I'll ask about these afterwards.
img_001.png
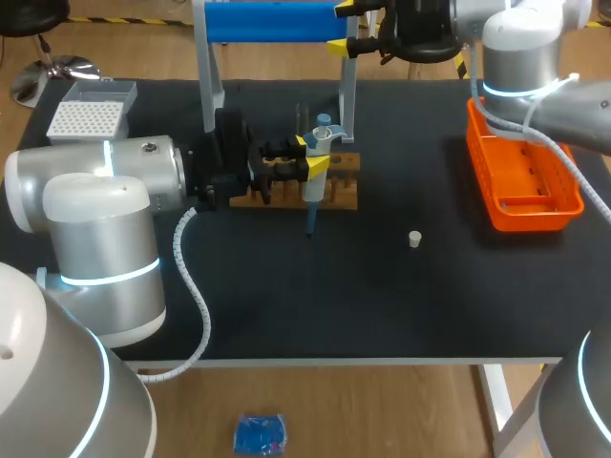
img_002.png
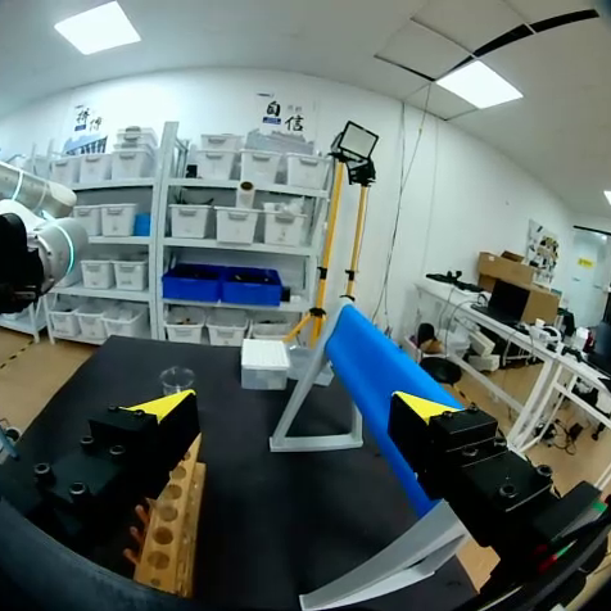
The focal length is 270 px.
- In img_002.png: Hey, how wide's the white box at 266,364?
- ~10.5 centimetres
